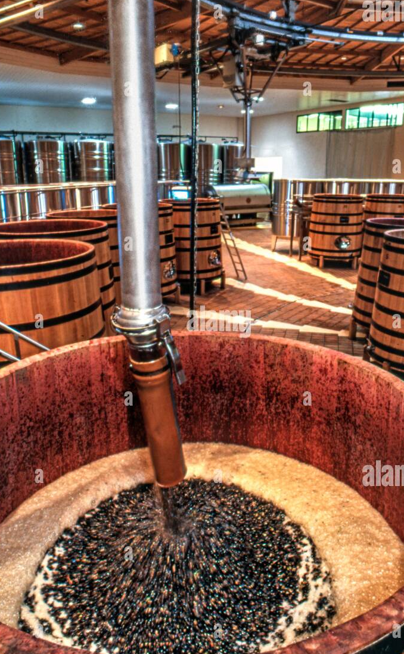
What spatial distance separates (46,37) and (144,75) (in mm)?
9943

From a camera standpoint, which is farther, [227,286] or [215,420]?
[227,286]

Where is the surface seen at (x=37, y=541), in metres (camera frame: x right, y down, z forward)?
(-0.70, 0.91, 2.20)

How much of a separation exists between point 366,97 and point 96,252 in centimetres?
1596

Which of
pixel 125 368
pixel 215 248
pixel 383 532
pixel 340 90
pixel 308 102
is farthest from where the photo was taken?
pixel 308 102

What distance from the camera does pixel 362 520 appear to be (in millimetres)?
2276

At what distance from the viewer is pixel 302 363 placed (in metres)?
2.65

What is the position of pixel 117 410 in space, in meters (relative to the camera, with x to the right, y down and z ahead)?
(-0.46, 0.46, 2.83)

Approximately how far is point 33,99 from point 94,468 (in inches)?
643

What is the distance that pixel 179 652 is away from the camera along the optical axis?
1696 millimetres

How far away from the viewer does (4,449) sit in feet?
7.50

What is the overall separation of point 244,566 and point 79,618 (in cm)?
66

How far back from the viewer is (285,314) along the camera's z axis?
6884 mm

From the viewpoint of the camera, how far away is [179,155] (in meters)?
16.4

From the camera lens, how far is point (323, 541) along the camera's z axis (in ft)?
7.16

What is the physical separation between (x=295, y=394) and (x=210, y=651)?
52.9 inches

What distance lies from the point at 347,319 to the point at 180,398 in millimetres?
4371

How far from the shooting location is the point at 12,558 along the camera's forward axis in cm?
210

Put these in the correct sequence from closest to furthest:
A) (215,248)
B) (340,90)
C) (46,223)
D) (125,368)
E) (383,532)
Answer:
1. (383,532)
2. (125,368)
3. (46,223)
4. (215,248)
5. (340,90)

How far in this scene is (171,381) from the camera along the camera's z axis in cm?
208

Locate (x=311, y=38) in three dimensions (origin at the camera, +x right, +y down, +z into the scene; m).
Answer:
(1.98, -5.20, 9.58)

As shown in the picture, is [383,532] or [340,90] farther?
[340,90]

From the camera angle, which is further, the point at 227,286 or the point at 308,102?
the point at 308,102
